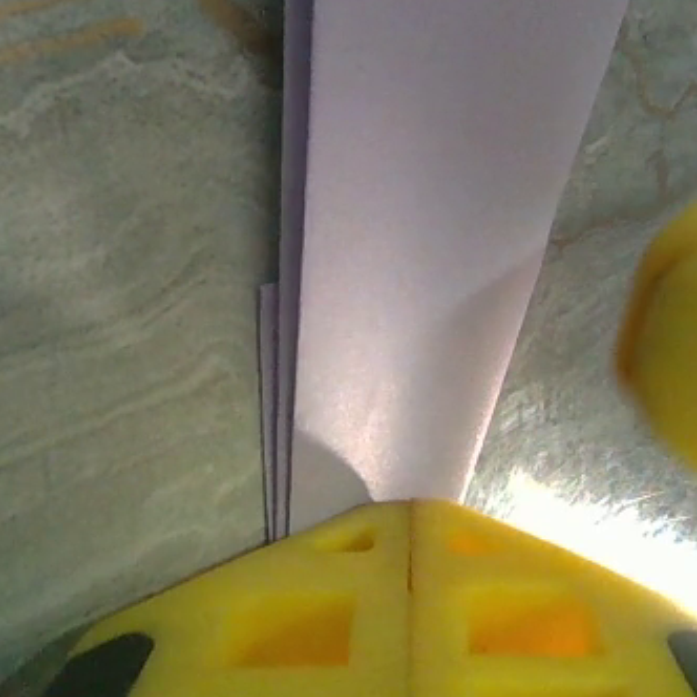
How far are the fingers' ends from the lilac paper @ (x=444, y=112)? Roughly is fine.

about 5 cm

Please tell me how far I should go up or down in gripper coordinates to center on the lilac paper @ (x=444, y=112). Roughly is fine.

up by 5 cm

